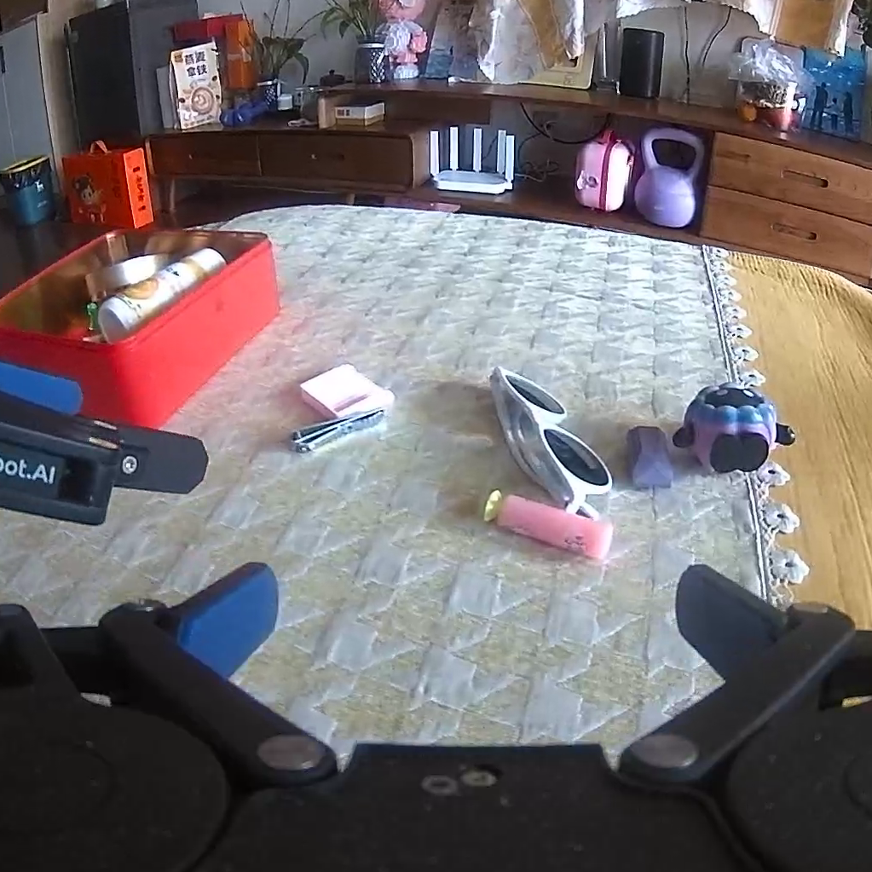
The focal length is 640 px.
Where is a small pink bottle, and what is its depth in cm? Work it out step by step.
Pixel: (552, 526)
Edges: (486, 504), (611, 543)
Size in pixels = √((611 - 486)² + (543 - 504)²) = 131 px
True size ≈ 6.0 cm
Depth = focal length · true size / size in pixels = 640 · 6.0 / 131 = 29.3 cm
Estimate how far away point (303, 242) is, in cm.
57.7
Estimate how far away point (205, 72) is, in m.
1.915
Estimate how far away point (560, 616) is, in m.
0.256
